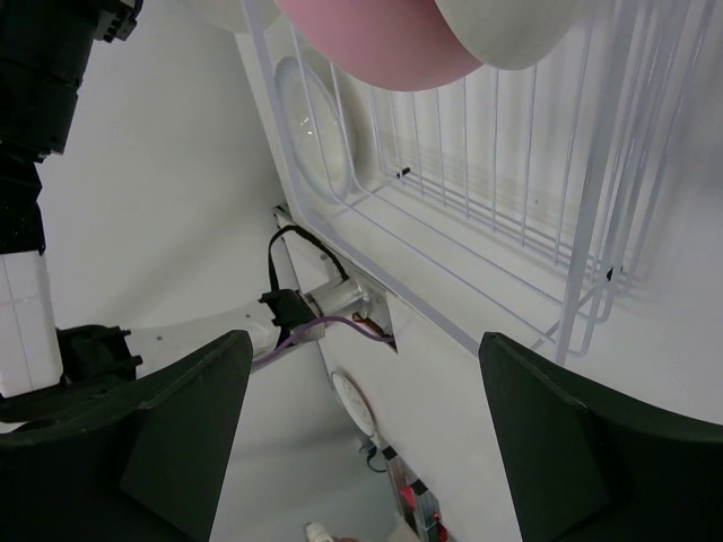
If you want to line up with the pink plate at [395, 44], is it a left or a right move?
right
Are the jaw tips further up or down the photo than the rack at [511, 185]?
down
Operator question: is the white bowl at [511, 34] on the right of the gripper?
yes
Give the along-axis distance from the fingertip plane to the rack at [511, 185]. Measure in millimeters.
about 204 mm
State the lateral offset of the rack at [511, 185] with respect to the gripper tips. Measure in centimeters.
11.8 cm to the right
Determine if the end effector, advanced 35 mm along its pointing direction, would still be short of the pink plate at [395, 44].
yes
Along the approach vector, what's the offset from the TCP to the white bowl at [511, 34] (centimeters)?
about 7.4 cm
